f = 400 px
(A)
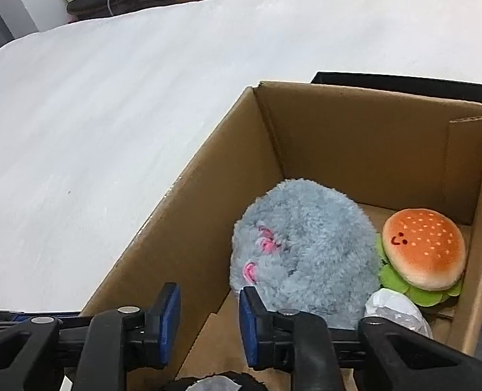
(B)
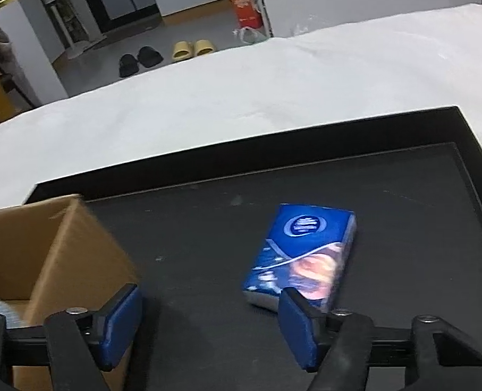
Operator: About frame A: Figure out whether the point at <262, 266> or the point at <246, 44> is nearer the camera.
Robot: the point at <262, 266>
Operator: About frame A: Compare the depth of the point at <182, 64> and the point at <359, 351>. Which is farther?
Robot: the point at <182, 64>
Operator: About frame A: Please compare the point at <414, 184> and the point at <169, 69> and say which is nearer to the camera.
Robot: the point at <414, 184>
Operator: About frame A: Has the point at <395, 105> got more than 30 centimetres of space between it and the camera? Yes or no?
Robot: no
